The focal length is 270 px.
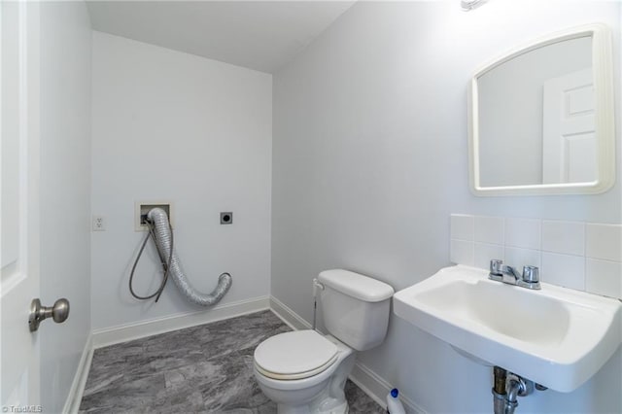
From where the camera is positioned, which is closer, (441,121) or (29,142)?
(29,142)

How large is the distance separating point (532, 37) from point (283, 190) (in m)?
1.99

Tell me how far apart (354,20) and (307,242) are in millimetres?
1613

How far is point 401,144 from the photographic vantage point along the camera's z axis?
147cm

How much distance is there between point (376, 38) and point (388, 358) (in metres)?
1.87

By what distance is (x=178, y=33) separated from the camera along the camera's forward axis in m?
2.07

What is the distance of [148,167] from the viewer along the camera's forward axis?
2.24 metres

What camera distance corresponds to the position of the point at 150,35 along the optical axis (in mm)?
2105

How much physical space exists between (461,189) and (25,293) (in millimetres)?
1449

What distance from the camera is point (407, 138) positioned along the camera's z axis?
1435 millimetres

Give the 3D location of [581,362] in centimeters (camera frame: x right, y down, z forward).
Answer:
(63, 36, 63)

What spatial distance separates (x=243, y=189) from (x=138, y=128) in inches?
39.0

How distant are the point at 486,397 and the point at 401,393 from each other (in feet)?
1.59

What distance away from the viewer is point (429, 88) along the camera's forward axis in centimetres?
133

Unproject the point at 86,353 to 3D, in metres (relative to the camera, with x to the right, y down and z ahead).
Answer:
(-1.56, 1.01, 1.88)

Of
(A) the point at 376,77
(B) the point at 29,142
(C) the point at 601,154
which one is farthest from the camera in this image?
(A) the point at 376,77

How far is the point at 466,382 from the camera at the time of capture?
3.88ft

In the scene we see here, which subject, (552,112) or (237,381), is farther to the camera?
(237,381)

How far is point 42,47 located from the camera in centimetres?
104

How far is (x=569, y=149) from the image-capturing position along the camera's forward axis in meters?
0.92

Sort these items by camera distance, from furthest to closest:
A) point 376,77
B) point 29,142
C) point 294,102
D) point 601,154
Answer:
point 294,102 → point 376,77 → point 601,154 → point 29,142

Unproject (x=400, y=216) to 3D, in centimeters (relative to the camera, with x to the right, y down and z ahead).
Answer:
(49, 5, 147)

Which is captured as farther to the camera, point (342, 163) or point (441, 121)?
point (342, 163)
